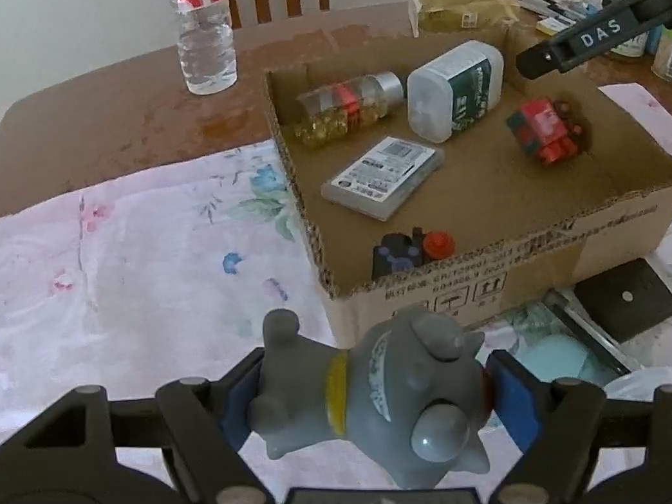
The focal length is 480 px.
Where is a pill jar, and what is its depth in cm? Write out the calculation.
Location: (352, 105)
Endpoints: (335, 83), (355, 130)
Apparent size = √((355 - 335)² + (130 - 83)²) = 51 px
Real size ≈ 4.3 cm
Distance = focal length × real size / apparent size = 480 × 4.3 / 51 = 40.5 cm
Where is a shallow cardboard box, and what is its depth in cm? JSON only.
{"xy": [612, 223], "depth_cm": 26.7}
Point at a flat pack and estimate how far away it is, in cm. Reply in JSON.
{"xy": [383, 178], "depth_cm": 34.1}
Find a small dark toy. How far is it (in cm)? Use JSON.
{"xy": [410, 253], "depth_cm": 28.2}
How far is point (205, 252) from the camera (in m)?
0.337
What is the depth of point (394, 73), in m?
0.417
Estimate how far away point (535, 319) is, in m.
0.298
